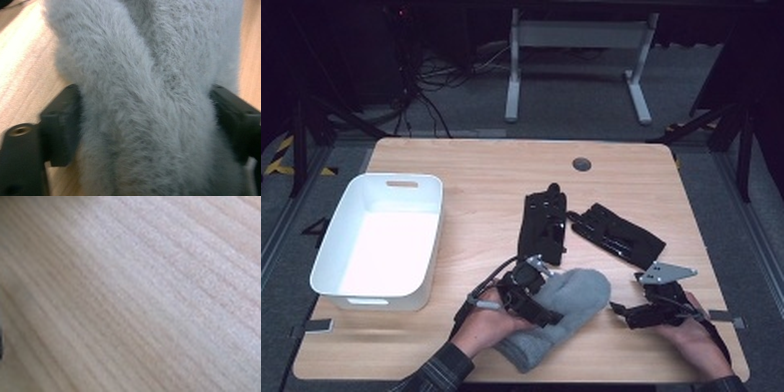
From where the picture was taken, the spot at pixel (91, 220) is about 11.5 centimeters away.
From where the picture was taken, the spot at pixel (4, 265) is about 11.1 centimeters away.
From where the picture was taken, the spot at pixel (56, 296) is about 10.7 centimeters away.
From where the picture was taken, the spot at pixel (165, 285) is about 10.8 centimeters away.
